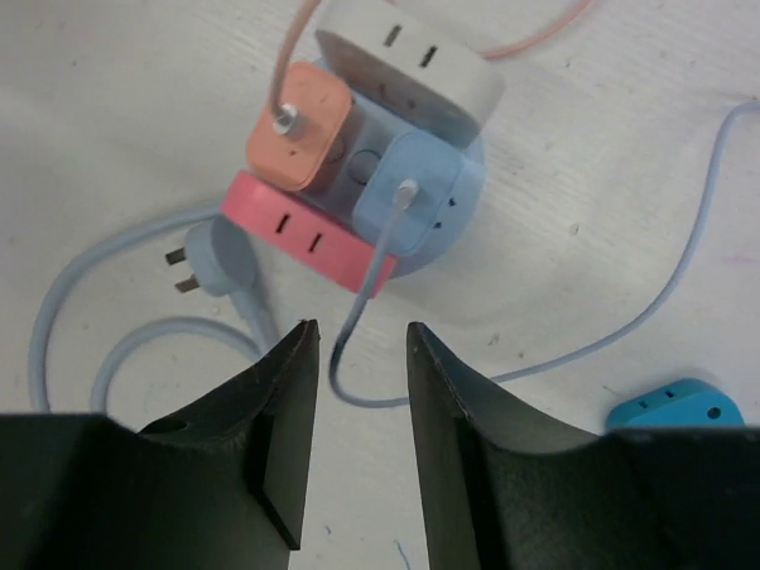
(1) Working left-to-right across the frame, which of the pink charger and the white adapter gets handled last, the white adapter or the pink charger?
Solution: the white adapter
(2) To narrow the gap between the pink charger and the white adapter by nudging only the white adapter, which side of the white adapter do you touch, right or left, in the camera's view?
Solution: right
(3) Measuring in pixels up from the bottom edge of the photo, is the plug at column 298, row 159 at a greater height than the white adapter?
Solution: no
